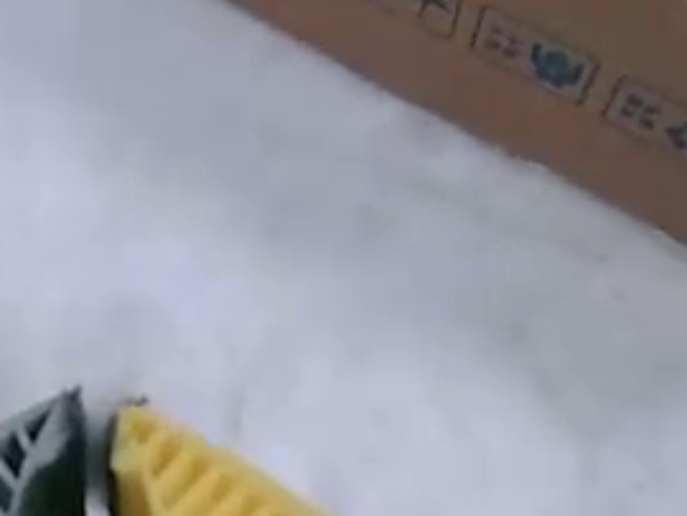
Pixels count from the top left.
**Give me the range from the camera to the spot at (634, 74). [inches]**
Its depth is about 6.4 in.

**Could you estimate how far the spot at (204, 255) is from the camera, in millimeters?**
Estimated at 183 mm.

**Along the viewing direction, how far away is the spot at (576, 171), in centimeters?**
Maybe 18.8 cm.

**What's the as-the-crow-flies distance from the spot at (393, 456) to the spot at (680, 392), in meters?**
Roughly 0.044 m in a straight line.

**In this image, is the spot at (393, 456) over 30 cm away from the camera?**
no

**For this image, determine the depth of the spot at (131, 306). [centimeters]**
Somewhere near 17.8 cm.

